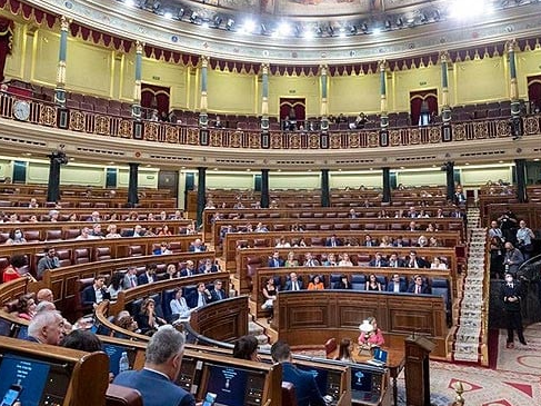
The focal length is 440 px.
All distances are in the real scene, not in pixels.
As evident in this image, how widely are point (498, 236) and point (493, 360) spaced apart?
14.4 ft

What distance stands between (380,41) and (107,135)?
10.9 metres

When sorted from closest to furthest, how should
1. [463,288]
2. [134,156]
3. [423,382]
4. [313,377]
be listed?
[313,377] → [423,382] → [463,288] → [134,156]

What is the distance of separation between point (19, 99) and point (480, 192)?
15131 millimetres

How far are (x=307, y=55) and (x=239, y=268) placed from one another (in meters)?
11.1

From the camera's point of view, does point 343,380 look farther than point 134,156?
No

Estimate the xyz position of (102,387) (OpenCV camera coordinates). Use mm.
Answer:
(-566, 634, 1568)

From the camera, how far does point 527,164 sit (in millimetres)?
15402

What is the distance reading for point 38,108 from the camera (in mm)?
12810

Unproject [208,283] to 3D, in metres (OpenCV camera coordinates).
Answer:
(-1.13, 1.51, 8.39)

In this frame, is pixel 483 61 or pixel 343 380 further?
pixel 483 61

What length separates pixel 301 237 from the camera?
38.6 feet

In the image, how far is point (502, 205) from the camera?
39.0 ft

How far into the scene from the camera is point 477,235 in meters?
10.7

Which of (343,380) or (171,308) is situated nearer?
(343,380)

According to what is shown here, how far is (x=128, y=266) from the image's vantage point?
8212 millimetres

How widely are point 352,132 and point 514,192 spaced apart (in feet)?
20.5

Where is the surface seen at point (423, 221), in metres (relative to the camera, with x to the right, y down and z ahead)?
(4.22, 0.52, 11.53)

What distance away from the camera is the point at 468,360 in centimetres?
696

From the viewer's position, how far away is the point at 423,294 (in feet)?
25.4

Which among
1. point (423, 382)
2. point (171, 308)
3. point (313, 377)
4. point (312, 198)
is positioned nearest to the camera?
point (313, 377)

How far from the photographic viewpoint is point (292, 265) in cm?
981

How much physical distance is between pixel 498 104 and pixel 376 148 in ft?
18.7
